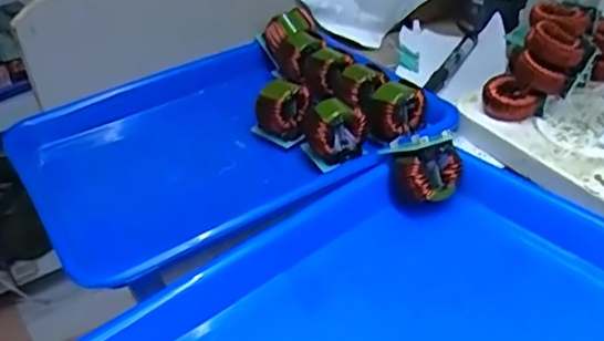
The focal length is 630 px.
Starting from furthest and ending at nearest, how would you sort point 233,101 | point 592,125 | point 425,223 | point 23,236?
point 23,236
point 233,101
point 592,125
point 425,223

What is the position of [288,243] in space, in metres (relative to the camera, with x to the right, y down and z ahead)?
(-0.009, 0.049, 0.426)

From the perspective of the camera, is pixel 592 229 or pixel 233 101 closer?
pixel 592 229

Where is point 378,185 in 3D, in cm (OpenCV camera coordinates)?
(5.7, 1.1, 47.1)

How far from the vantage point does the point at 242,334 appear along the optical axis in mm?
392

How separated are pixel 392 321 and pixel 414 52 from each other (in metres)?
0.350

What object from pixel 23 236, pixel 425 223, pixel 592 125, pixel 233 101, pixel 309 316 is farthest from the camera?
pixel 23 236

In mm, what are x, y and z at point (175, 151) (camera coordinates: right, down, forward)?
(-137, -21, 683)

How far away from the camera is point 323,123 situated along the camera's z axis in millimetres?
499

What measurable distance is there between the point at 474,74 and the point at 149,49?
36.2 centimetres

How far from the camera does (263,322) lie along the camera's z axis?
1.309 ft

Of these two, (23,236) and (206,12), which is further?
(23,236)

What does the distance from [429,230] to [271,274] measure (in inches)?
4.64

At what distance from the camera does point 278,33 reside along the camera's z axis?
0.648m

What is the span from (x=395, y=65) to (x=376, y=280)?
0.283 metres

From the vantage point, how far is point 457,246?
43.7 centimetres

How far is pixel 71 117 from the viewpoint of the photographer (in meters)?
0.594

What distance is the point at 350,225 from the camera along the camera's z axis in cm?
45.6

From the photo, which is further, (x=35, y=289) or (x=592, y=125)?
(x=35, y=289)

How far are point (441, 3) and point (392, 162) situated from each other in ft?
1.111

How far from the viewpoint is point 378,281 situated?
42.7cm

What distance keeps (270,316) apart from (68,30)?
1.249 ft

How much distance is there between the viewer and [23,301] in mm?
1401
